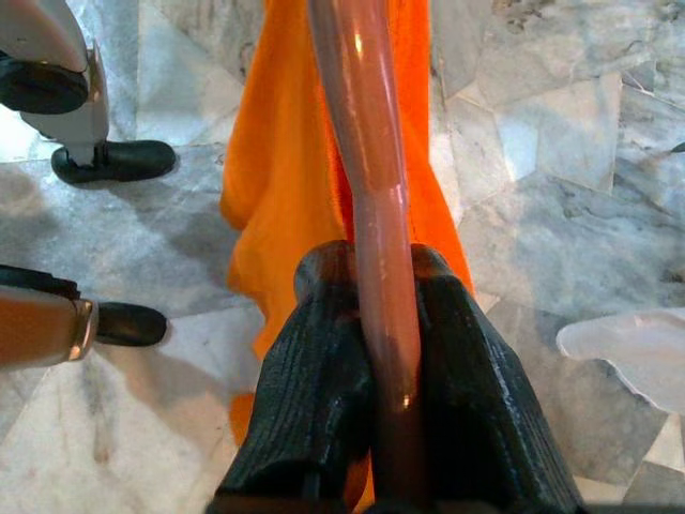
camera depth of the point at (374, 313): 6.4 cm
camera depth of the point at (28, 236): 67.7 cm
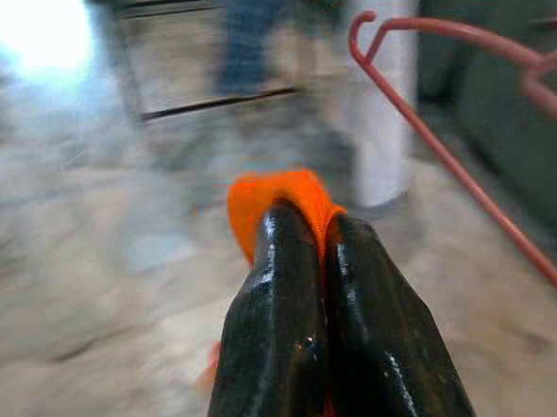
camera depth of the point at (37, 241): 86.5 cm
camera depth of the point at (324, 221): 8.1 cm
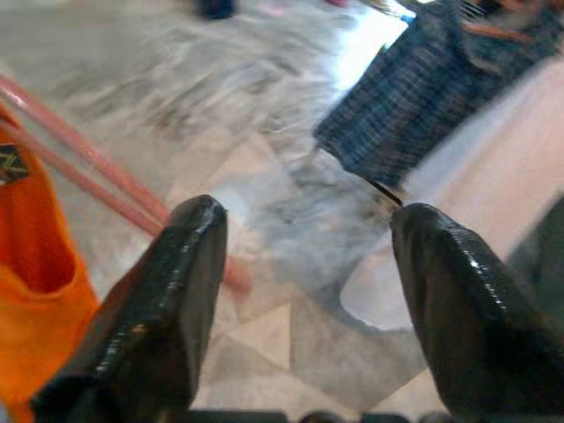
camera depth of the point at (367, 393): 82.7 cm
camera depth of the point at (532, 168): 54.4 cm
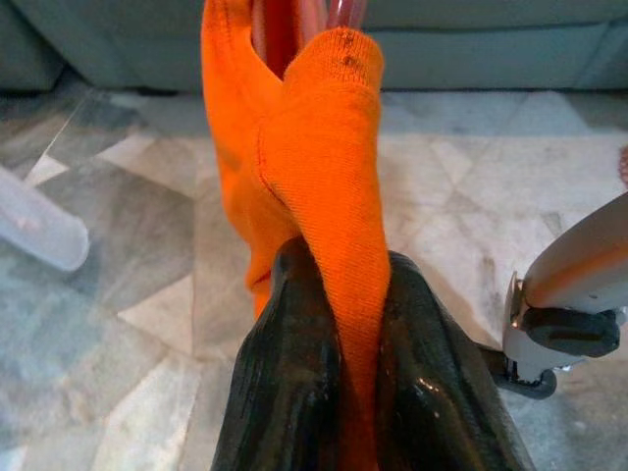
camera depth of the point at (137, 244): 86.7 cm
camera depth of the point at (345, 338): 6.4 cm
